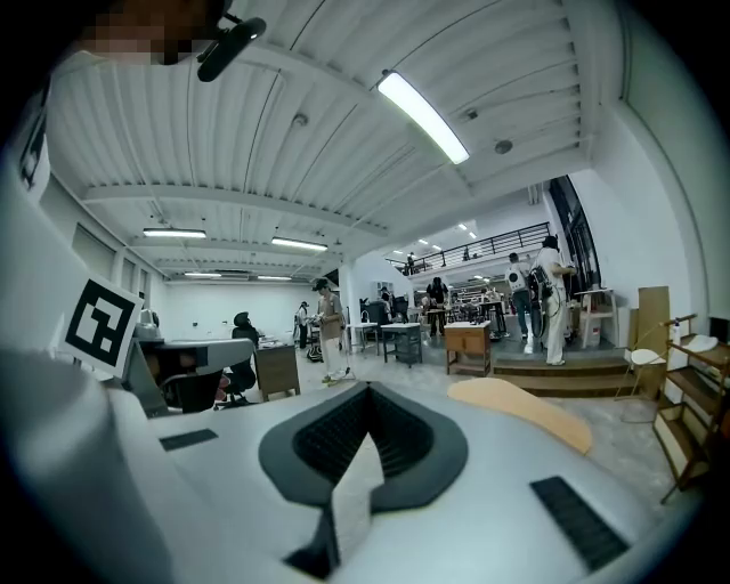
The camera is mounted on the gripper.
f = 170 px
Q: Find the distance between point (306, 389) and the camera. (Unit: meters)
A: It's 2.317 meters away.
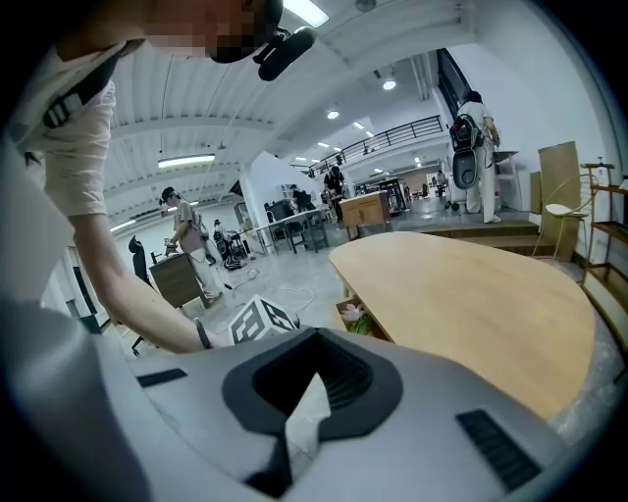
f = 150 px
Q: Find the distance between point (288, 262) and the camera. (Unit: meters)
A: It's 2.703 meters away.
